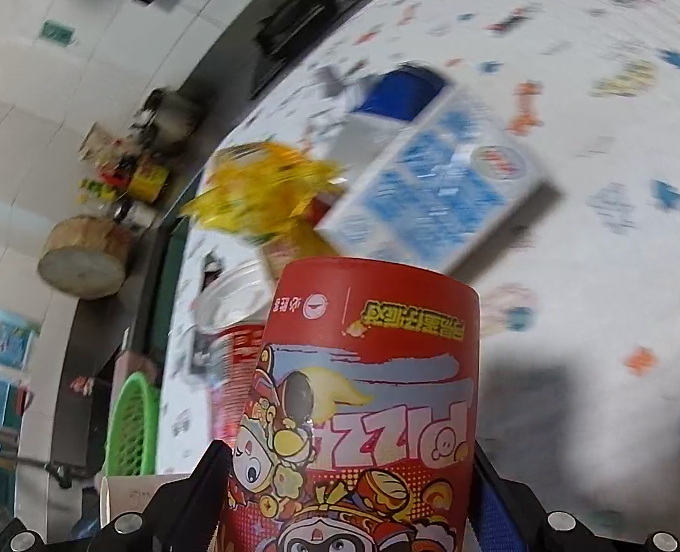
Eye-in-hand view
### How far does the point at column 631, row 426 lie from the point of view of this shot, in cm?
12.9 cm.

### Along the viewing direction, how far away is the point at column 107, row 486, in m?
0.197 m.

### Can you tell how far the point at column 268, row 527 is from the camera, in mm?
70 mm.

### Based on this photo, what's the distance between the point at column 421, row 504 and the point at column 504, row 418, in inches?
5.0 in.

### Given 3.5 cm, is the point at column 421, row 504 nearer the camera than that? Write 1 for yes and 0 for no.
0

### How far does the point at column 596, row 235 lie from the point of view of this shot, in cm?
17.7 cm.

